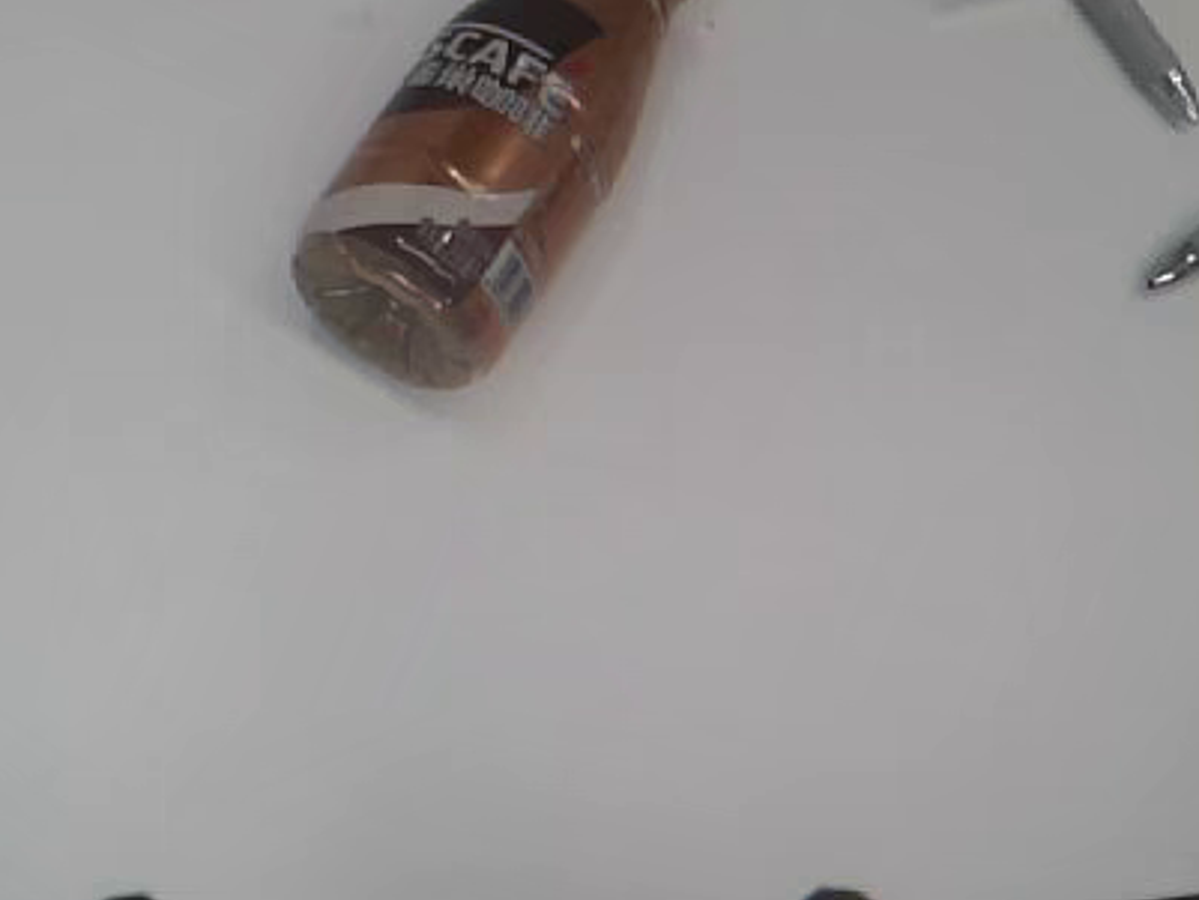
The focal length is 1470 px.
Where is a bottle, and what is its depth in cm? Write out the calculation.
Pixel: (447, 225)
Edges: (417, 67), (603, 197)
Size in the image = sqrt((603 - 417)**2 + (197 - 67)**2) = 227 px
Actual size ~ 5.6 cm
Depth = focal length * actual size / size in the image = 1470 * 5.6 / 227 = 36.3 cm
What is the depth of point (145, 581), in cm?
37.1
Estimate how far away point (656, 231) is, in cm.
40.9
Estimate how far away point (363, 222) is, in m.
0.339
